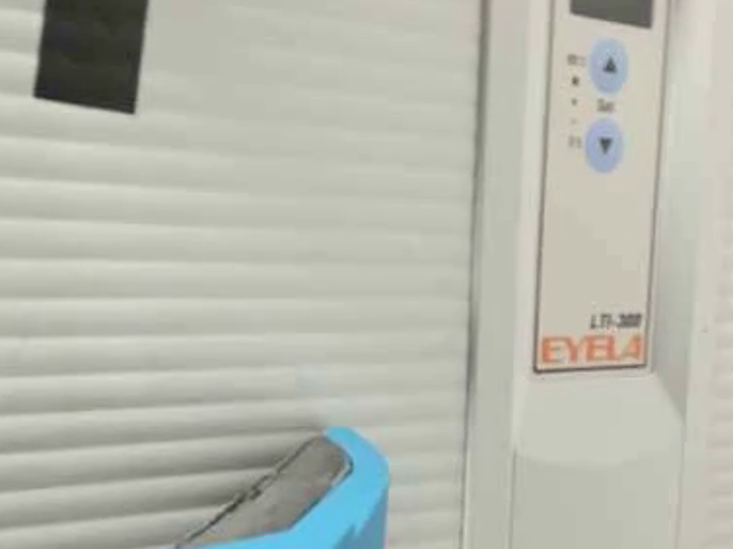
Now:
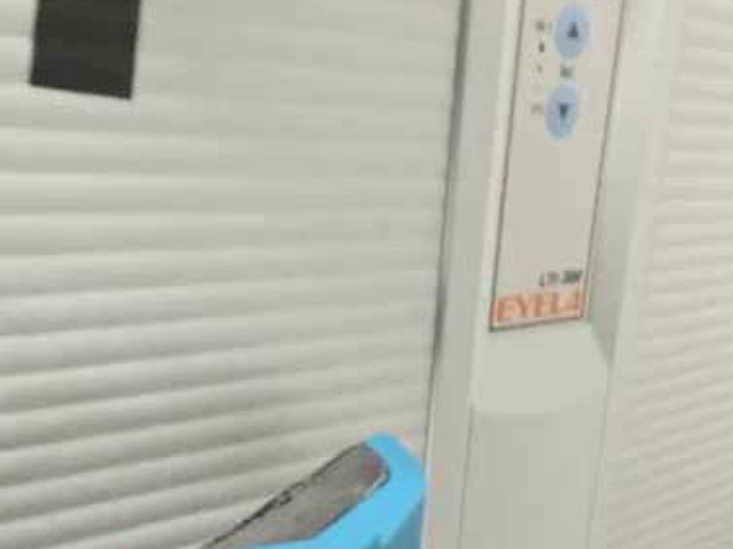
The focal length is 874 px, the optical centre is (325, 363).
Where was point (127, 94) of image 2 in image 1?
[132, 109]
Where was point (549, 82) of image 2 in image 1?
[586, 116]
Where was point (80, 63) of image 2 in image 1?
[85, 78]
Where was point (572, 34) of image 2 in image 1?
[609, 68]
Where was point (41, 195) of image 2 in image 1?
[44, 202]
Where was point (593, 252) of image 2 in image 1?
[654, 295]
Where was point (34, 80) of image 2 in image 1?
[38, 93]
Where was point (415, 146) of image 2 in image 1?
[436, 173]
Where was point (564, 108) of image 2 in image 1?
[606, 142]
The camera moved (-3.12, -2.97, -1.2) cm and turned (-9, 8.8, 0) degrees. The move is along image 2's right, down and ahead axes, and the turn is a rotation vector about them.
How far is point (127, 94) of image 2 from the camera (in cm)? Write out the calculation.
Same point in image 1: (132, 109)
Lens distortion: small
Corrected for the turn = (132, 109) rotated by (9, -8.8, 0) degrees = (-33, -66)
Disparity in x = -33 - 127 = -160 px
Pixels from centre = -33 - 325 = -358 px
Depth = (focal length × move right - pixels from centre × move ahead) / disparity = (874 × (-3.12) - (-358) × (-1.2)) / (-160) = (-2726.88 - 429.6) / (-160) = -3156.48 / (-160) = 19.7 cm
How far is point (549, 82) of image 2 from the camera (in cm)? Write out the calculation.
Same point in image 1: (586, 116)
Lens distortion: small
Corrected for the turn = (586, 116) rotated by (9, -8.8, 0) degrees = (456, -29)
Disparity in y = -29 - 82 = -111 px
Pixels from centre = -29 - 363 = -392 px
Depth = (focal length × move down - pixels from centre × move ahead) / disparity = (874 × (-2.97) - (-392) × (-1.2)) / (-111) = (-2595.78 - 470.4) / (-111) = -3066.18 / (-111) = 27.6 cm
